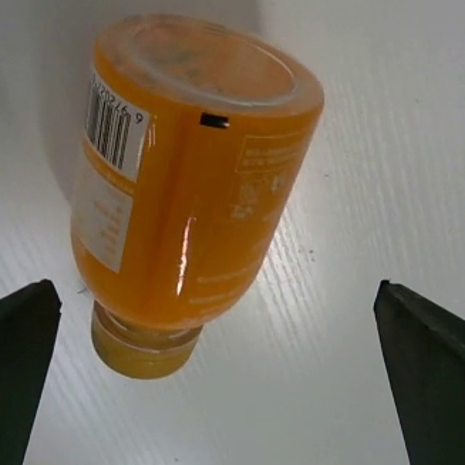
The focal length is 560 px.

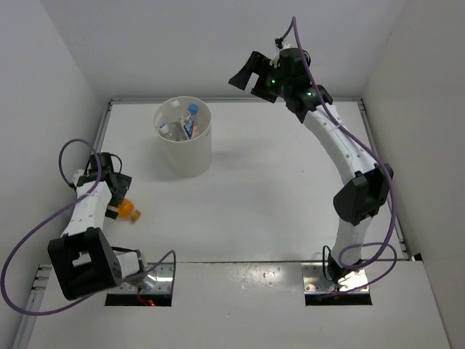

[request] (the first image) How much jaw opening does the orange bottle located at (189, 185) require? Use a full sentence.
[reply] From the image, the width of the orange bottle located at (189, 185) is estimated at 57 mm.
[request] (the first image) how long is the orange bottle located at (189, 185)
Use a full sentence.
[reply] The object referred to as the orange bottle located at (189, 185) is roughly 122 mm long.
